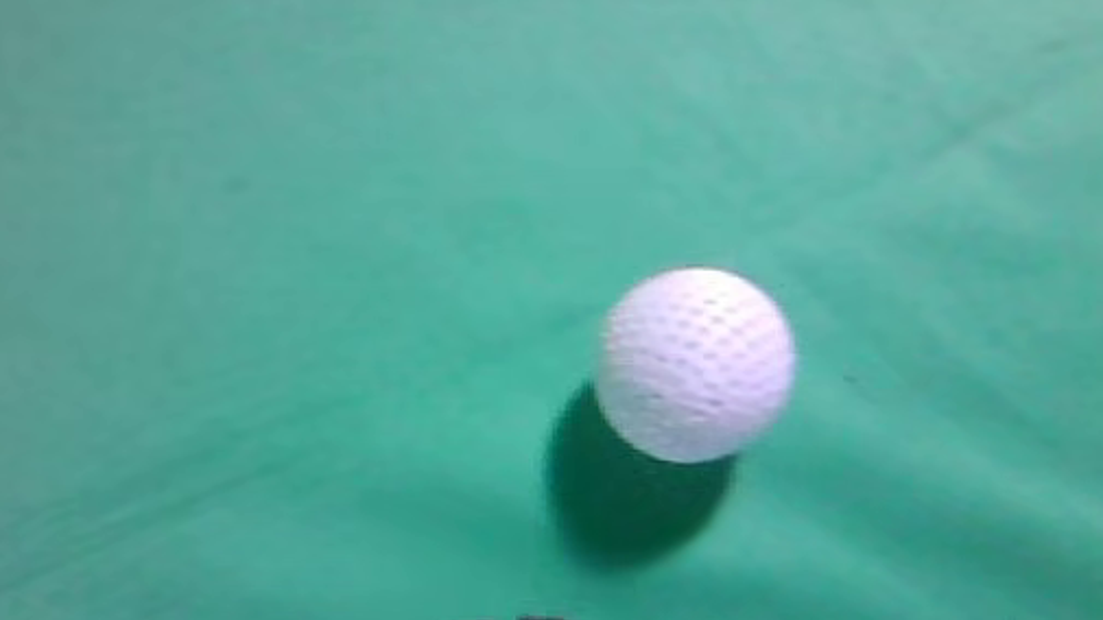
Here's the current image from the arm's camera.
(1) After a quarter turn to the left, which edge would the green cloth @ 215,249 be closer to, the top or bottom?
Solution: bottom
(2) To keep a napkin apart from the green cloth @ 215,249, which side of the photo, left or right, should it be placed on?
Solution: right
